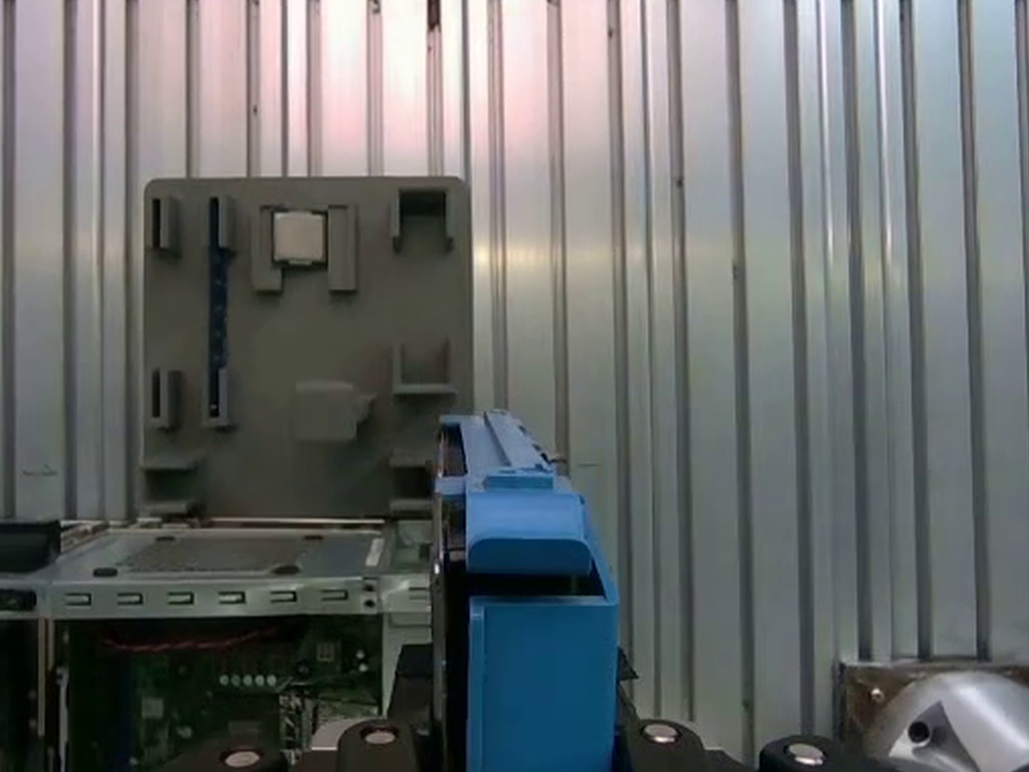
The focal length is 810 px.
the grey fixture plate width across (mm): 210
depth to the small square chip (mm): 507
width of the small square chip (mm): 33
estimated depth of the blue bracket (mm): 108
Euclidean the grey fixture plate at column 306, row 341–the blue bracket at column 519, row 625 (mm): 423
